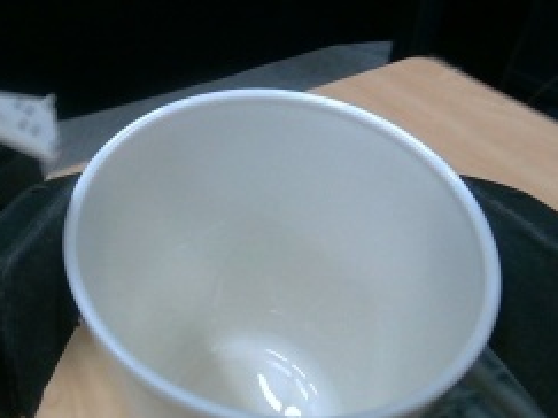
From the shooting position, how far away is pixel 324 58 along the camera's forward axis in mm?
1521

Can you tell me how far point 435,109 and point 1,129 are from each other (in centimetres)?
38.7

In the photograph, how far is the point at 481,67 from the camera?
143.7cm

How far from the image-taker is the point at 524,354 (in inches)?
3.26

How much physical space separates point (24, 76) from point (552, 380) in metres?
1.029

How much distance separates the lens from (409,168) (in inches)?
3.79

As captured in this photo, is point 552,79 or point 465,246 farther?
point 552,79

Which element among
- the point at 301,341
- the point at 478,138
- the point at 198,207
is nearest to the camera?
the point at 198,207

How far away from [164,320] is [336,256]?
45 millimetres

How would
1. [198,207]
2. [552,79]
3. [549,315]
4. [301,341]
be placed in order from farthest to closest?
[552,79]
[301,341]
[198,207]
[549,315]

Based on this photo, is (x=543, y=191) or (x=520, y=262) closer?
(x=520, y=262)

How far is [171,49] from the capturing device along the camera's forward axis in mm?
1077

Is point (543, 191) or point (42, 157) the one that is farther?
point (543, 191)

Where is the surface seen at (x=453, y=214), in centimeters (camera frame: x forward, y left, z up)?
(9.0, -2.9, -0.1)

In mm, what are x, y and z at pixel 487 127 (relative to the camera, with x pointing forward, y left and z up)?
(469, -185, 74)

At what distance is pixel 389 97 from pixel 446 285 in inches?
17.04

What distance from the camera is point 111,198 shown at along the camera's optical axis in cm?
8.9

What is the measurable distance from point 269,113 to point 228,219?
30 mm

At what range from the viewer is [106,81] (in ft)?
3.353

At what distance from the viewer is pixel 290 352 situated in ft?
0.471

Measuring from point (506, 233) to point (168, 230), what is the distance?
6.6cm

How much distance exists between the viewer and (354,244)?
0.376 ft

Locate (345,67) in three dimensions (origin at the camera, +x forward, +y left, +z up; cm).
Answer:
(149.1, -19.3, 41.9)
